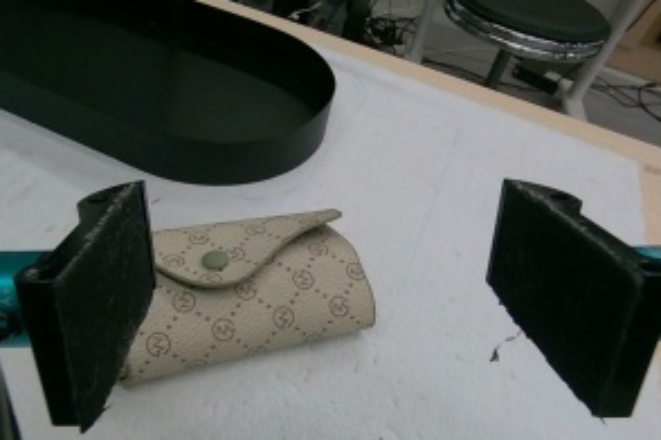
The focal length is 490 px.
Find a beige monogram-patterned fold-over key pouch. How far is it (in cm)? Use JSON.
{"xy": [261, 290], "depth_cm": 19.2}
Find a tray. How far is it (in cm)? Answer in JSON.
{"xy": [163, 79], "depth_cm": 33.9}
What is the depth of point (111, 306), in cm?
8.5
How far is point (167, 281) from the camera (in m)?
0.19
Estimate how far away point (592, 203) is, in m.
0.31
